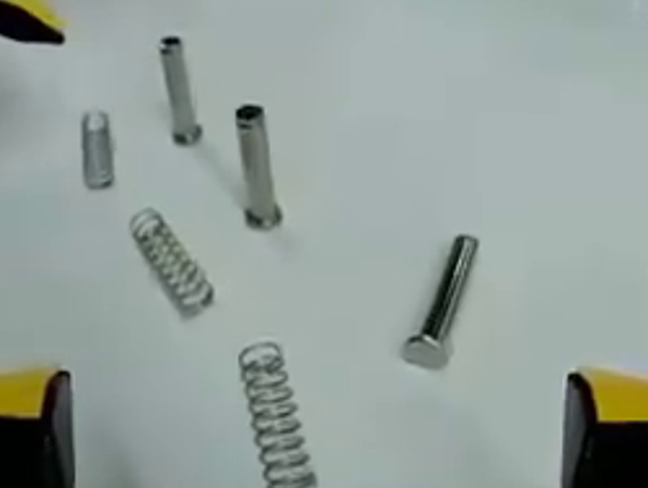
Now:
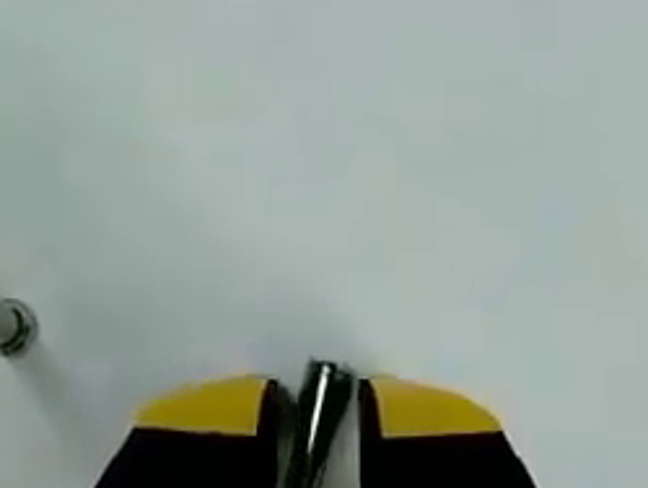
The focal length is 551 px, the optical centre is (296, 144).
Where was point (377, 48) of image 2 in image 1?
[496, 120]
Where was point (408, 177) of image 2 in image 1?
[510, 176]
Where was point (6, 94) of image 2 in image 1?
[266, 109]
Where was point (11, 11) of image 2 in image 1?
[265, 69]
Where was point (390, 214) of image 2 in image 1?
[500, 189]
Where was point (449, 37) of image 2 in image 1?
[537, 120]
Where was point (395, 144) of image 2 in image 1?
[504, 161]
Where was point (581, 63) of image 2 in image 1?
[614, 140]
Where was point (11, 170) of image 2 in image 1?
[272, 144]
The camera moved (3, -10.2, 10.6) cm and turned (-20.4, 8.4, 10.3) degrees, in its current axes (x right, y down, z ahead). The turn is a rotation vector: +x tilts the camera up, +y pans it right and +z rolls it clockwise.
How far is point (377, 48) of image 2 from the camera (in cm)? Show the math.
In image 1: (496, 120)
Lens distortion: too large to triangulate
Depth by eye ≈ 17.7 cm
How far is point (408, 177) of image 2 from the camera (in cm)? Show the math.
In image 1: (510, 176)
Lens distortion: too large to triangulate
Depth by eye ≈ 15.2 cm
